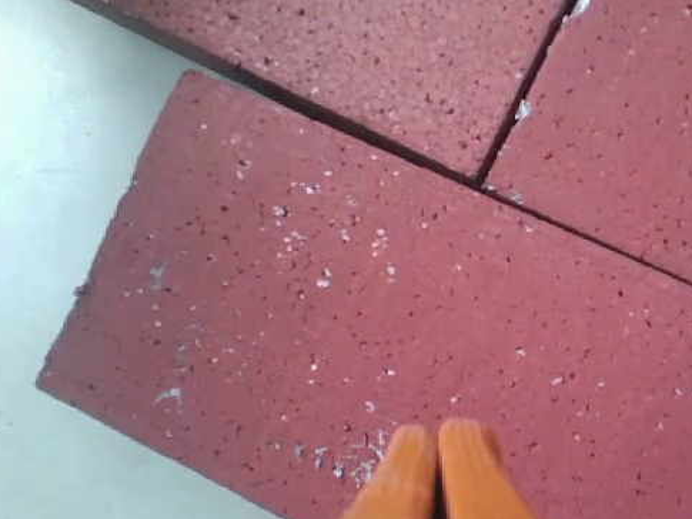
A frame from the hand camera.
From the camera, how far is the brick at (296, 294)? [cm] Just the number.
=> 23
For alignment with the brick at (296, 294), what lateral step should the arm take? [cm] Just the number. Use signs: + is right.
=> -5
